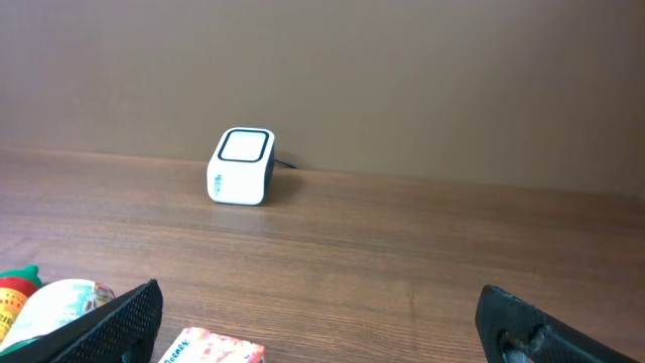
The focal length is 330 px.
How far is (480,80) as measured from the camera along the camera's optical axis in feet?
1.750

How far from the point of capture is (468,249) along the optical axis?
0.432 meters

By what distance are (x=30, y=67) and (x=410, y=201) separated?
29.26 inches

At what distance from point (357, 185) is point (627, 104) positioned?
45.3 cm

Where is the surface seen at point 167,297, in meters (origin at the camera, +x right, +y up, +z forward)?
(-0.156, -0.121, 0.334)

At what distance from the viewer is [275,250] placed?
1.351 ft

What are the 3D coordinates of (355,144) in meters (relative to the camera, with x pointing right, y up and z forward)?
(0.066, 0.066, 0.607)

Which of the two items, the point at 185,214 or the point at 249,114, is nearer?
the point at 185,214

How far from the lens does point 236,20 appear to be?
53.6 cm

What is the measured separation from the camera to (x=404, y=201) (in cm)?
54.5

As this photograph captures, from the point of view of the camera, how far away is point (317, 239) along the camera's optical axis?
43.8 cm

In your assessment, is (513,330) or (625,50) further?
(625,50)

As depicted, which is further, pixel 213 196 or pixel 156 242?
pixel 213 196

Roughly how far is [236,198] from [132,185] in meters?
0.197

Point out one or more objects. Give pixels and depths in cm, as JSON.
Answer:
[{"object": "box", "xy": [207, 347], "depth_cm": 25.4}, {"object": "scanner", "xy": [243, 166], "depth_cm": 49.4}]

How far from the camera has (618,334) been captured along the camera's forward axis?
1.046 feet

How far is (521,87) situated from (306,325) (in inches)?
19.69

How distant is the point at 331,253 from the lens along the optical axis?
1.353 feet
